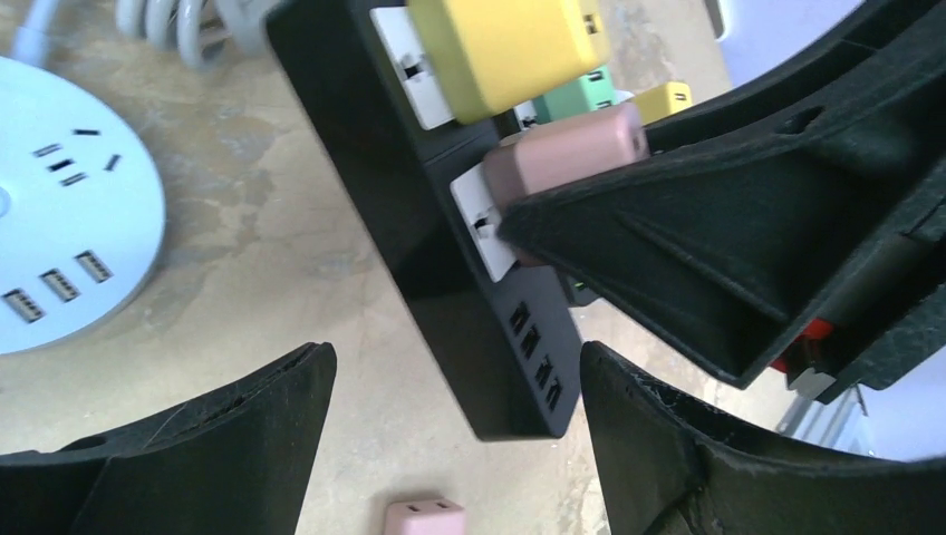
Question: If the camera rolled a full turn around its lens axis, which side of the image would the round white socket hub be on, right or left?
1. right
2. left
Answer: 2

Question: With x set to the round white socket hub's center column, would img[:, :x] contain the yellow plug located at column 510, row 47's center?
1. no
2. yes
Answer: 1

